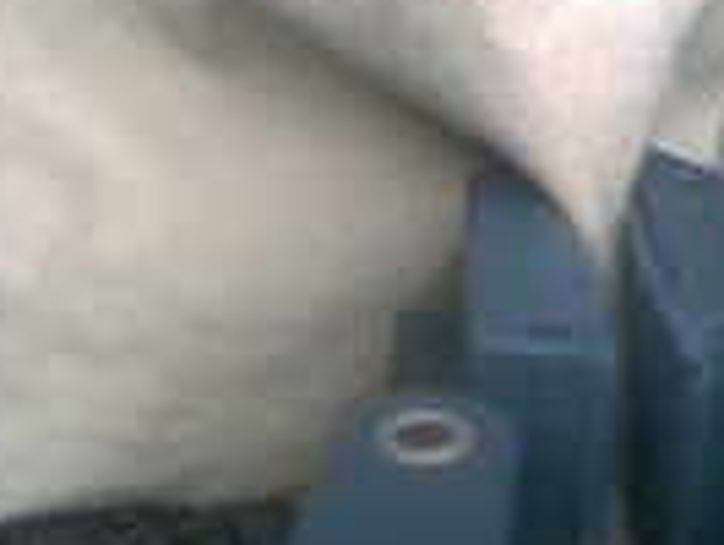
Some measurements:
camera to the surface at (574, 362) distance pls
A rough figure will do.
approximately 78 millimetres
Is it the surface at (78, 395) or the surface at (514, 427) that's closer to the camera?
the surface at (514, 427)
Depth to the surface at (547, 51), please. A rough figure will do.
approximately 92 millimetres
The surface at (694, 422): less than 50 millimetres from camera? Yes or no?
no
